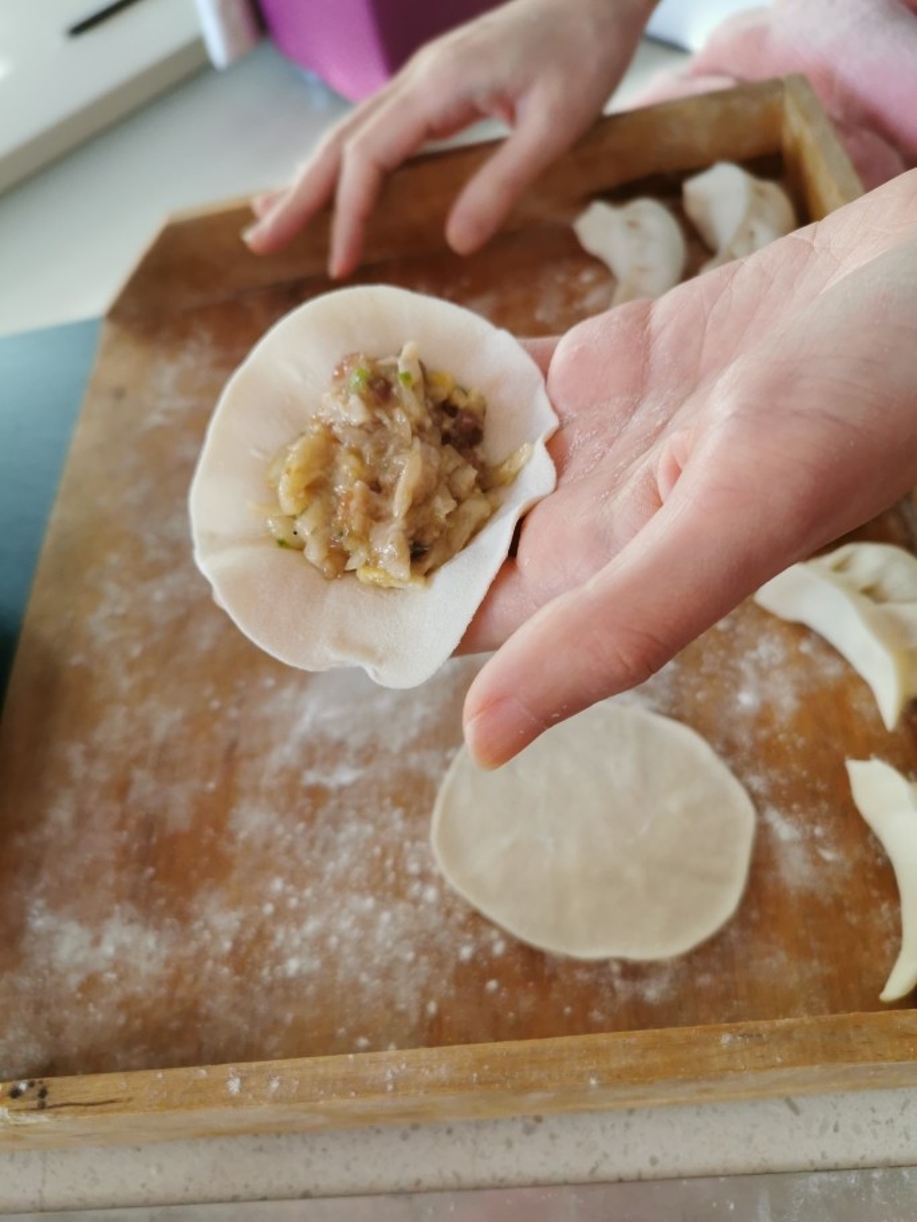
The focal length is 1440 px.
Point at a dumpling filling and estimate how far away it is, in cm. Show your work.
Location: (386, 473)
Endpoints: (303, 554), (475, 390)
Size in pixels = √((475 − 303)² + (554 − 390)²) = 238 px
True size ≈ 5.6 cm
Distance from the camera = focal length × true size / size in pixels = 1440 × 5.6 / 238 = 33.9 cm
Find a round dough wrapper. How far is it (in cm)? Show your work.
Location: (287, 410)
Endpoints: (291, 663), (428, 298)
Size in pixels = √((428 − 291)² + (663 − 298)²) = 390 px
True size ≈ 9.6 cm
Distance from the camera = focal length × true size / size in pixels = 1440 × 9.6 / 390 = 35.4 cm
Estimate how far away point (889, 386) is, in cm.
25.0
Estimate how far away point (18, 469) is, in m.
0.459
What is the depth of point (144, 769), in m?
0.362
